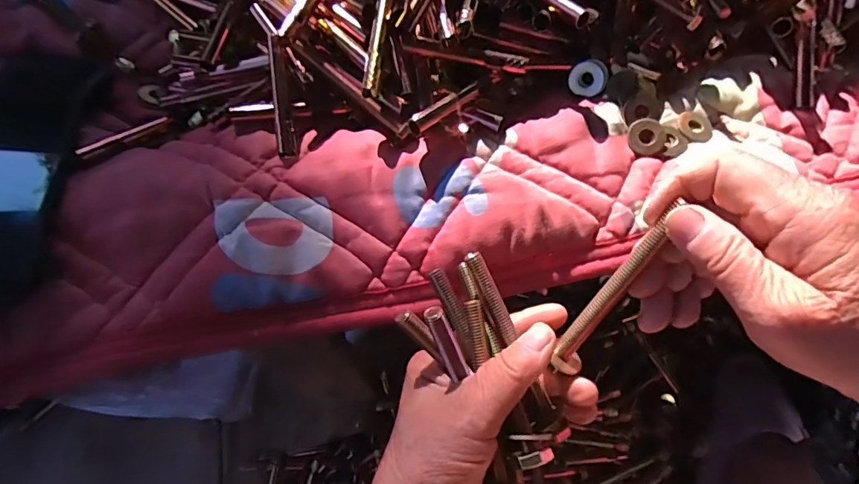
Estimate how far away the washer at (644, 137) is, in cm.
31.8
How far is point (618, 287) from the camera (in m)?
0.220
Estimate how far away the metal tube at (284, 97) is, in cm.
31.7
